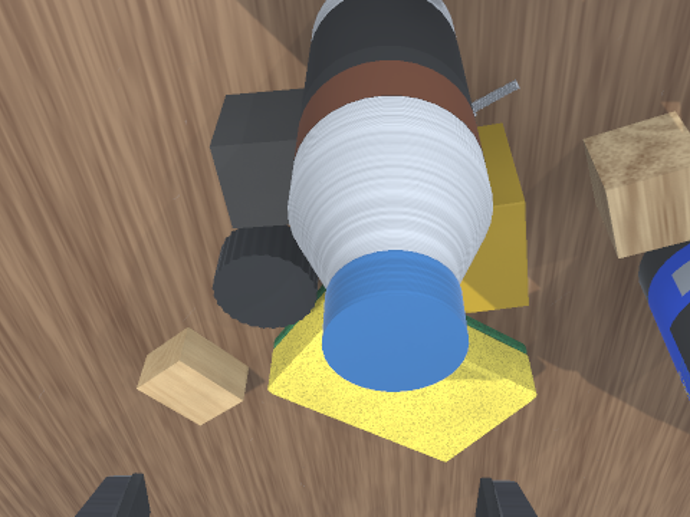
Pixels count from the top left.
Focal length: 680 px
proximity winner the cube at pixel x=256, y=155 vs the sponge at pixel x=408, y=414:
cube
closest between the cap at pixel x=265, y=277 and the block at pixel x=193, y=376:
cap
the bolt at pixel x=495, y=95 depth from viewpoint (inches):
10.0
